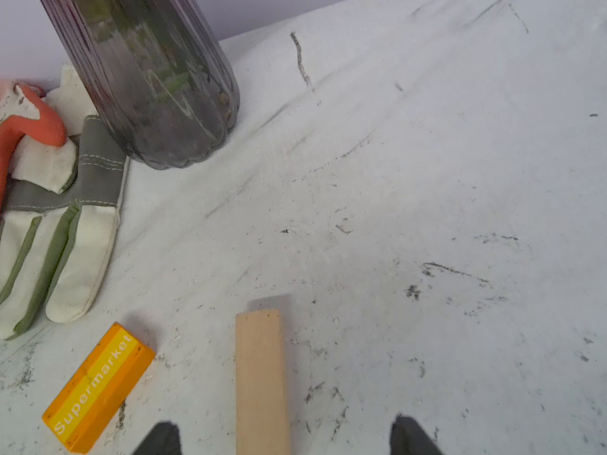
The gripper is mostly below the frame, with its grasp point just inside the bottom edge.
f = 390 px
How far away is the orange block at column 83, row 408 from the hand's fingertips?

Roughly 16.0 cm

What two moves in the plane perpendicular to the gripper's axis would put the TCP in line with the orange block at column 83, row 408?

10.2 cm left, then 9.2 cm down

